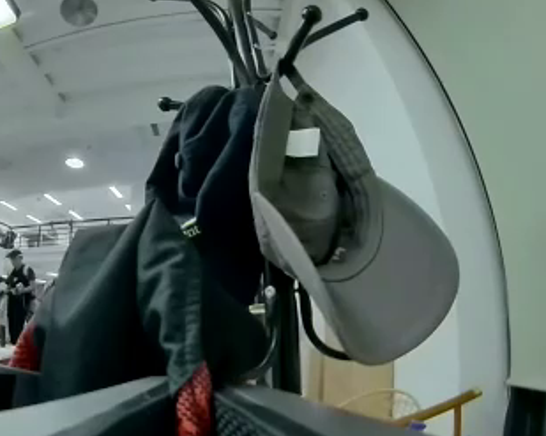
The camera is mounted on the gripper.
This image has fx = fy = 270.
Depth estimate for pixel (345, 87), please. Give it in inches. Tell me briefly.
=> Seen from the camera, pixel (345, 87) lies at a depth of 49.5 in.
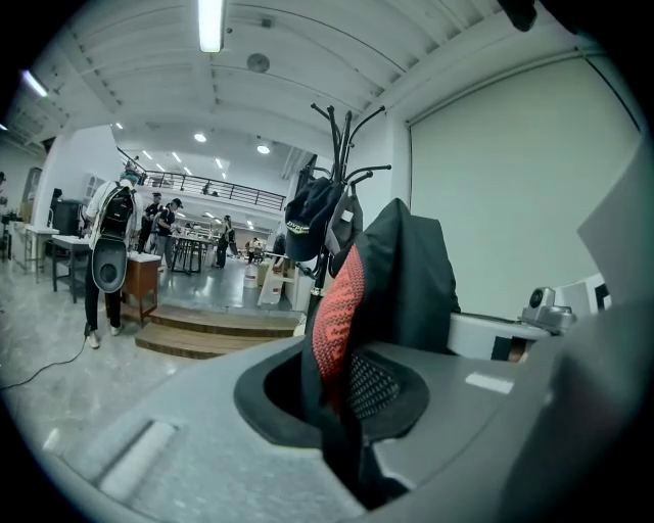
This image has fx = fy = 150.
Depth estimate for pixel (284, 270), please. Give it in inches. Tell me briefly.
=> Seen from the camera, pixel (284, 270) lies at a depth of 98.4 in.
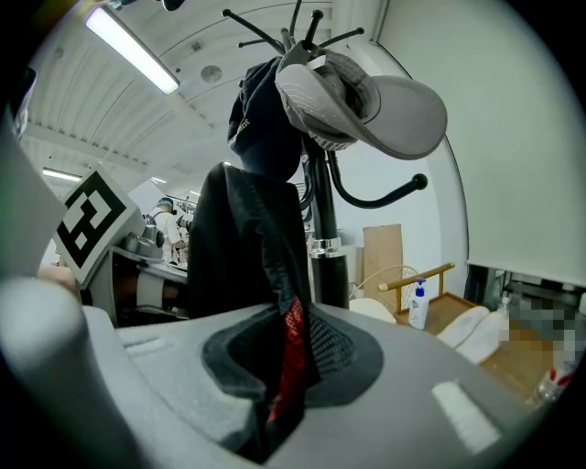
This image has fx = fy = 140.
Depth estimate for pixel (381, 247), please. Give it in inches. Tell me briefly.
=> Seen from the camera, pixel (381, 247) lies at a depth of 42.2 in.
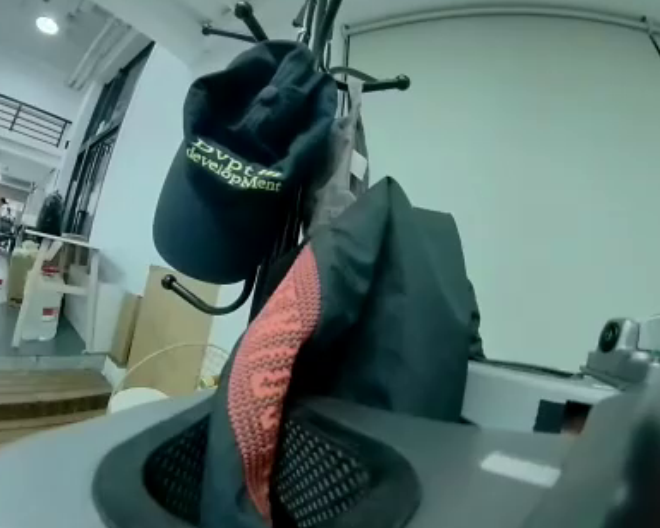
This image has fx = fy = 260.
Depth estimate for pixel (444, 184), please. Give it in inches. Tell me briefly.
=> Seen from the camera, pixel (444, 184) lies at a depth of 41.0 in.
